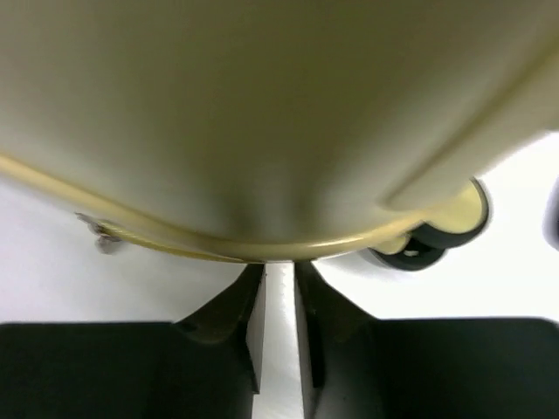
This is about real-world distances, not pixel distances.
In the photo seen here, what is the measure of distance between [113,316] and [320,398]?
0.582 feet

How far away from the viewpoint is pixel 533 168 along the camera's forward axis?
23.9cm

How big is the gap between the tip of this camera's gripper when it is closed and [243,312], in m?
0.065

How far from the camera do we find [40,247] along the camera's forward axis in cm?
20.5

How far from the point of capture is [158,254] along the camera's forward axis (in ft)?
0.685

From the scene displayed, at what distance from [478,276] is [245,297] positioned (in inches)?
7.25

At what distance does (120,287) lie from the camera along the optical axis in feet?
0.667

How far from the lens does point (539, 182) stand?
0.237m

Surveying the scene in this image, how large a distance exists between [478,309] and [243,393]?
0.201 metres

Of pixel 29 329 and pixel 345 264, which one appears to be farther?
pixel 345 264

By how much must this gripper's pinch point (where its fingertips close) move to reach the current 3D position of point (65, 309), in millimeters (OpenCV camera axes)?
(-126, 34, 50)

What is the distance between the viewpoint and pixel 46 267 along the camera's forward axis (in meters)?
0.203

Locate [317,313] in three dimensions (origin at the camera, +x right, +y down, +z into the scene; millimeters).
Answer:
(8, 25, 85)

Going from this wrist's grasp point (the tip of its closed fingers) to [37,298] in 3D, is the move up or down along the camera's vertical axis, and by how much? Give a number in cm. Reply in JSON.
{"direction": "down", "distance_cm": 2.8}

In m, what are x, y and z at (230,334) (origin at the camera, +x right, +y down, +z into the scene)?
(-0.011, 0.023, 0.066)

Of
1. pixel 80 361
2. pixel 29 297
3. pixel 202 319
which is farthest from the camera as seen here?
pixel 29 297

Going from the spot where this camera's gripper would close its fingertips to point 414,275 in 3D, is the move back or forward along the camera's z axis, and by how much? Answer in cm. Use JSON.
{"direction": "forward", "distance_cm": 6.8}

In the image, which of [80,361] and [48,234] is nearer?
[80,361]

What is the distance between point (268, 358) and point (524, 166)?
0.217 meters

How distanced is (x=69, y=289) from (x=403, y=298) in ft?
0.661

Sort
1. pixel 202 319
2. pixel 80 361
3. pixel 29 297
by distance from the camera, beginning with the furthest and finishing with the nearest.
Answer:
1. pixel 29 297
2. pixel 202 319
3. pixel 80 361

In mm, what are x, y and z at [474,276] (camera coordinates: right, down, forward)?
(122, 40, 220)

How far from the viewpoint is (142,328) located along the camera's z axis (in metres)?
0.034

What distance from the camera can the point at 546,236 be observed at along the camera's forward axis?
0.229m

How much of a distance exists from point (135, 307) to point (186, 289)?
0.102 ft

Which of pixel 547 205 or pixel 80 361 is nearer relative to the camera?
pixel 80 361

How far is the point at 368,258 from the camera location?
0.217 m
